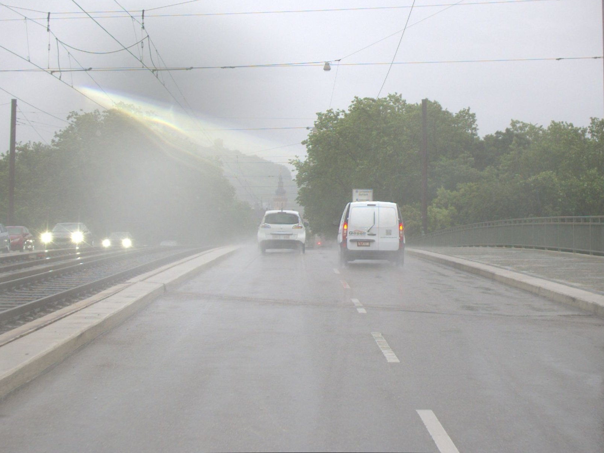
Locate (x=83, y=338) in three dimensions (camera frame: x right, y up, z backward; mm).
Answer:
(-2259, -1150, -13415)

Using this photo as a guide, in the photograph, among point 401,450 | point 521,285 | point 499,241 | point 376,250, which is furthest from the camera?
point 499,241

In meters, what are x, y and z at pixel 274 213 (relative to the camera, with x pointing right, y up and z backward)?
(-1.01, 0.46, -47.79)

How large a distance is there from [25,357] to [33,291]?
473 inches

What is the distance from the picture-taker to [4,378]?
10.3 metres

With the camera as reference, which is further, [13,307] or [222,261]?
[222,261]

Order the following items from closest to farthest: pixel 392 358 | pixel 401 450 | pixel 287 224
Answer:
pixel 401 450 < pixel 392 358 < pixel 287 224

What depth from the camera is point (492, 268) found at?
3052 cm

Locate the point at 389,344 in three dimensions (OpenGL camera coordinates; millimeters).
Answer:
(976, -1302, -14348)

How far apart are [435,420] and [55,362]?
406cm

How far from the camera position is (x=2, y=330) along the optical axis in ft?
50.8

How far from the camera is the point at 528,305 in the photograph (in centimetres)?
2059

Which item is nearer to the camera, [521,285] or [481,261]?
[521,285]

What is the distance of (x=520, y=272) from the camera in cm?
2812

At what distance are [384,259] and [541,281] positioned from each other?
32.2 feet

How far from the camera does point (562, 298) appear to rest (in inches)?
851

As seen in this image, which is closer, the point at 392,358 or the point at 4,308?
the point at 392,358

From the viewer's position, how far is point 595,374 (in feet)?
39.6

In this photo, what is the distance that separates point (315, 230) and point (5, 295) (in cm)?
2681

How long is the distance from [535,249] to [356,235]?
1880 centimetres

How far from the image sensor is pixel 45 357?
1157 centimetres

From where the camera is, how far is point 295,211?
47.8 meters

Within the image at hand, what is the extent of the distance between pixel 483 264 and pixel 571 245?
41.0 feet
